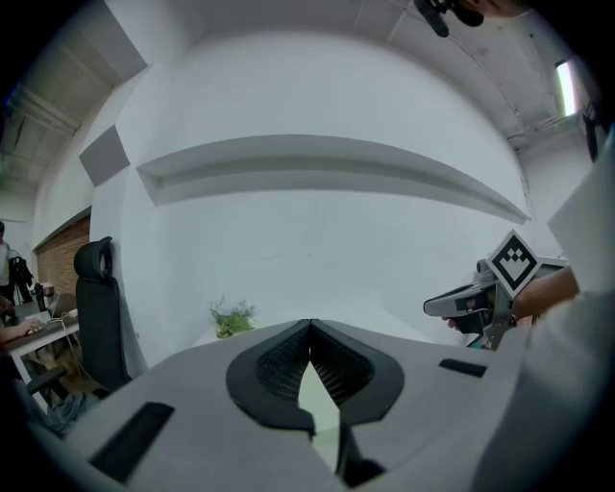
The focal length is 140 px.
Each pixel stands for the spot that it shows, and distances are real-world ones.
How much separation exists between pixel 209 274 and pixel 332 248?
0.542m

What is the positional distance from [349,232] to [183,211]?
2.504 feet

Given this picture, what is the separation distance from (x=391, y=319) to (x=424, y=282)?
1.171 ft

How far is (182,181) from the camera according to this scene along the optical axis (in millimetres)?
533

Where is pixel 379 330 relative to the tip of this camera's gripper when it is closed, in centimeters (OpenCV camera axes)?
(26.1, 26.1, 35.9)

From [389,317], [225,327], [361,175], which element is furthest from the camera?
[361,175]

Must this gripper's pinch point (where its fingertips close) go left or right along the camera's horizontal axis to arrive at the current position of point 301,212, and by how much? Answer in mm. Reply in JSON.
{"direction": "left", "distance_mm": 34}

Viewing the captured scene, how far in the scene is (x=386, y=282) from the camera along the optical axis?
643mm

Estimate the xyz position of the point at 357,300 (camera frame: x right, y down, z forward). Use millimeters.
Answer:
(233, 248, 626)

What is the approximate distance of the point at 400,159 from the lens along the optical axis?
567 millimetres

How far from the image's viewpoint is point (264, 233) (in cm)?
58.0

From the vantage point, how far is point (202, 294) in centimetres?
54.3

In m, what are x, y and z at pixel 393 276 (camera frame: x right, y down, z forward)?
(0.424, 0.147, 0.648)

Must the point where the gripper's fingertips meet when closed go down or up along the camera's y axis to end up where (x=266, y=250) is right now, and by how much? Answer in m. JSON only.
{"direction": "up", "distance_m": 0.038}

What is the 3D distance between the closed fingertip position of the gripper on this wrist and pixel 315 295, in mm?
518

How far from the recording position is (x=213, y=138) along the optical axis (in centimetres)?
39.9

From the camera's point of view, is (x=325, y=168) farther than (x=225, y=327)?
Yes

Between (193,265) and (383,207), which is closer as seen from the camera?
(193,265)

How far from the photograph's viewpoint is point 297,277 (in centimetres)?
59.4

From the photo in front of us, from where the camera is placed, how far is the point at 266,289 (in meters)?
0.578

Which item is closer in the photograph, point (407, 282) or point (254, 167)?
point (254, 167)

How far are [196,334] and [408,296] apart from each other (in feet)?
3.588

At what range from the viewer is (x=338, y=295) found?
2.018ft

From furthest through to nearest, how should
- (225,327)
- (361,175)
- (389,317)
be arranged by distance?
(361,175) → (389,317) → (225,327)

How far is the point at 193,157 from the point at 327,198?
60.0 centimetres

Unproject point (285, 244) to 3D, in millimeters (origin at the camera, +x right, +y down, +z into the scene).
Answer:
(-88, -8, 589)

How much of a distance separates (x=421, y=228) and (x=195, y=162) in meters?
1.160
